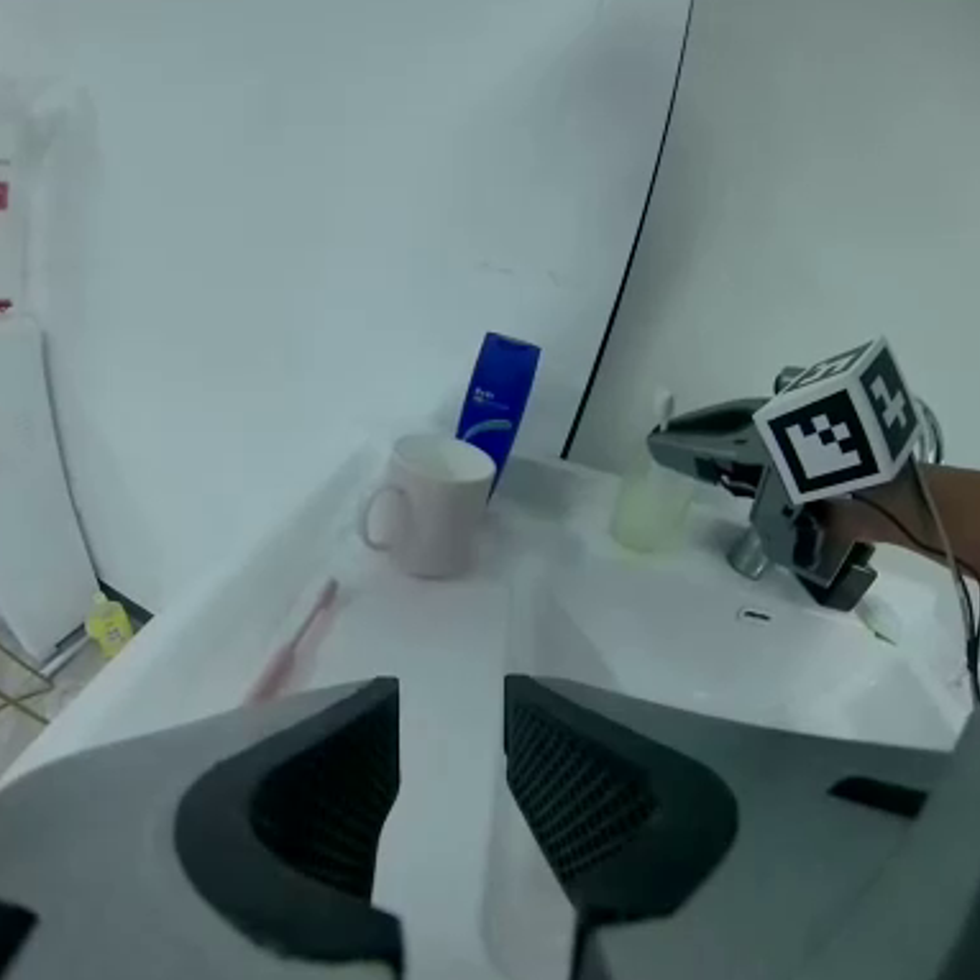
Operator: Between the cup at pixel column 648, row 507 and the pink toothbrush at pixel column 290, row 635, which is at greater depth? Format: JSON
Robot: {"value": "cup"}
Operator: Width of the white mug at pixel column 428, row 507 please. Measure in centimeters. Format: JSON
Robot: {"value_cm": 8.3}
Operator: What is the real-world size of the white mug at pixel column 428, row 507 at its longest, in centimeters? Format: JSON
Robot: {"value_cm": 12.0}
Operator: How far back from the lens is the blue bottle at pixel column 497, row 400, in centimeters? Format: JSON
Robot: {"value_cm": 33.6}
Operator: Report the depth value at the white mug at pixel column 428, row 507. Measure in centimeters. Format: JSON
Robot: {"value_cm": 26.7}
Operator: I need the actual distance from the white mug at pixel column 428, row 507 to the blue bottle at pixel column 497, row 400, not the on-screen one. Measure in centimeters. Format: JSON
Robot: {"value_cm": 12.9}
